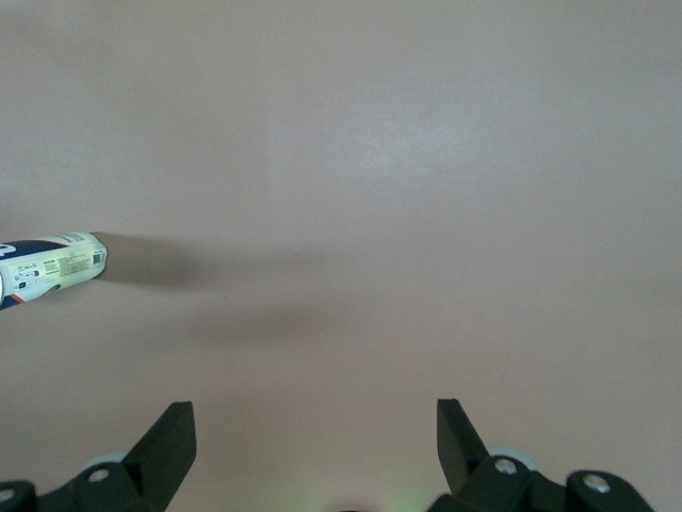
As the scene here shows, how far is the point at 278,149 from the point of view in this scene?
60.9 centimetres

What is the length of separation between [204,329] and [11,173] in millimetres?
368

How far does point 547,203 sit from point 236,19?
0.529 meters

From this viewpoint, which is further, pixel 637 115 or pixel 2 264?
pixel 637 115

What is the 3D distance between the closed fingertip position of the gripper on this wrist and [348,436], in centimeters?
56.8

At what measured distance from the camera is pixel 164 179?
0.615m

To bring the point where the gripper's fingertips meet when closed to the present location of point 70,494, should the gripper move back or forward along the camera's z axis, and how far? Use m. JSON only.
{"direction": "back", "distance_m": 0.061}

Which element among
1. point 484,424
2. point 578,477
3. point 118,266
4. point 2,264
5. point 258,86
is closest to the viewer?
point 578,477

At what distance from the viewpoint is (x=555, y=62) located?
1.940ft

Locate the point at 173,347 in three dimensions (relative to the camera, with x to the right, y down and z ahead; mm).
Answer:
(-271, 143, 655)

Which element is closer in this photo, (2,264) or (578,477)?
(578,477)

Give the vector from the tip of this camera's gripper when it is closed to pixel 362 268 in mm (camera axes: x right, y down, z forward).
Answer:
(41, -44, 473)

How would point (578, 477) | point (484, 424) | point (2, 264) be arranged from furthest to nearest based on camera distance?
1. point (484, 424)
2. point (2, 264)
3. point (578, 477)

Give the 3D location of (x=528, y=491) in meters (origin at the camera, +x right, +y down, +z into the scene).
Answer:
(0.045, 0.057, 0.100)

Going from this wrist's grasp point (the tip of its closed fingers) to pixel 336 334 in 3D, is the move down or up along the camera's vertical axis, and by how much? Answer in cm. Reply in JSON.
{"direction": "down", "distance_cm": 6.1}

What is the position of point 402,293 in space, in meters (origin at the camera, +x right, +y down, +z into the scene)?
(0.092, 0.056, 0.644)

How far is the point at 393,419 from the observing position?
26.61 inches

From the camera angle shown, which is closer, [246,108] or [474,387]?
[246,108]

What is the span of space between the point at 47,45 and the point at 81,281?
34.1 centimetres

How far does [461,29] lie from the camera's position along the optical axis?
58.4 centimetres

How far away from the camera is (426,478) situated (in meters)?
0.692

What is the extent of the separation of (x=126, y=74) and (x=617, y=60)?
71.1cm

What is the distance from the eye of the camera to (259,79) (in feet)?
1.948

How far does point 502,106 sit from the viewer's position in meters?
0.601

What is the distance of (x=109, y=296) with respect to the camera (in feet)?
2.107

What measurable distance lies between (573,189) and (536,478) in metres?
0.616

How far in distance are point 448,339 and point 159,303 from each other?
0.459 meters
